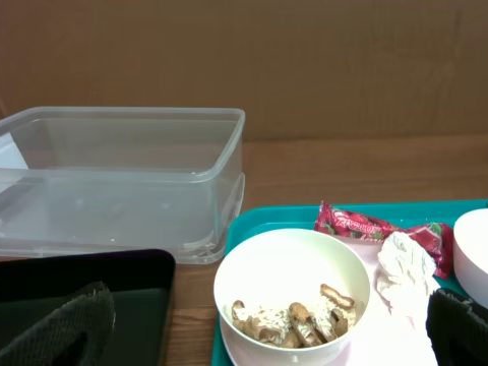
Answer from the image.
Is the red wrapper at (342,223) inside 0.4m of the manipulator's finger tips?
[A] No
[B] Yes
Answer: B
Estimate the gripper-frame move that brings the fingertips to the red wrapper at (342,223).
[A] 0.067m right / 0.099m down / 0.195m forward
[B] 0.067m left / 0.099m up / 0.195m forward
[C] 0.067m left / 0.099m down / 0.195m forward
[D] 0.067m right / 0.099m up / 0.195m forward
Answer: A
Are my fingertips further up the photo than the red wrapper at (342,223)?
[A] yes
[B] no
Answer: B
